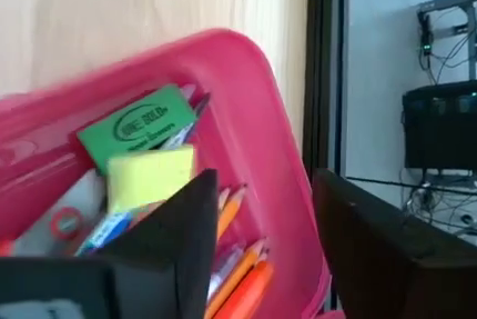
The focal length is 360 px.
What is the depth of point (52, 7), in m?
0.14
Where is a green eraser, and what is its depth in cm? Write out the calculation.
Pixel: (138, 126)
Endpoints: (90, 154), (185, 99)
Size in the image = sqrt((185 - 90)^2 + (154 - 99)^2) = 110 px
True size: about 4.4 cm
Distance = focal length * true size / size in the image = 360 * 4.4 / 110 = 14.4 cm
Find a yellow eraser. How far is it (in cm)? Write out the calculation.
Pixel: (148, 175)
Endpoints: (108, 186), (192, 172)
Size in the image = sqrt((192 - 108)^2 + (186 - 172)^2) = 85 px
True size: about 3.3 cm
Distance = focal length * true size / size in the image = 360 * 3.3 / 85 = 14.0 cm
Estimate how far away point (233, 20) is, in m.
0.20
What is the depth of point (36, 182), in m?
0.13
